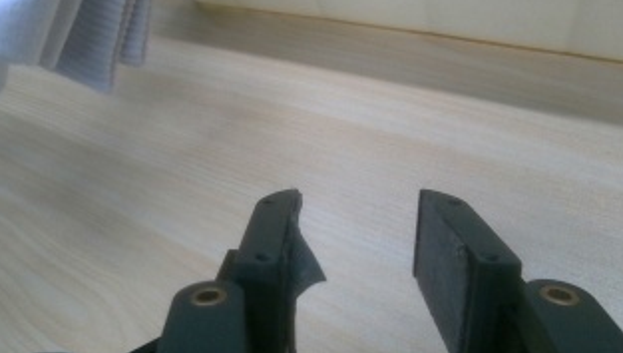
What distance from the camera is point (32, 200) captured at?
240 millimetres

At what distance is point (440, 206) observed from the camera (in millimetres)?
83

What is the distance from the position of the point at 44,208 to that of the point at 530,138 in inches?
9.50

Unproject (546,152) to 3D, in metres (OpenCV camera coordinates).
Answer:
(0.089, -0.009, 0.163)

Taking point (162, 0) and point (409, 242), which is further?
point (162, 0)

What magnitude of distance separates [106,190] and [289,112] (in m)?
0.104

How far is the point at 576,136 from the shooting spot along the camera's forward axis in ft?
0.532

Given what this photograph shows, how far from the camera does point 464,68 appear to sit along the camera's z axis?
19.3 cm

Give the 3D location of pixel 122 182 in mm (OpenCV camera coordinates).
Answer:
(-98, 3, 225)

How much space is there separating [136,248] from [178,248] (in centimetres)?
2.3

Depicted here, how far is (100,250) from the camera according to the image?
208 mm

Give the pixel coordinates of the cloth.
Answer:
(24,16)

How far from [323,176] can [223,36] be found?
4.72 inches

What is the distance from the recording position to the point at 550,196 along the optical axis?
15.5 cm

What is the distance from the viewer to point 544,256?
145mm

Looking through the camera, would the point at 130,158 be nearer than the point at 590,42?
No

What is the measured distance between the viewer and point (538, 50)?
0.185 meters

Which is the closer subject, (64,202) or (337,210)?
(337,210)
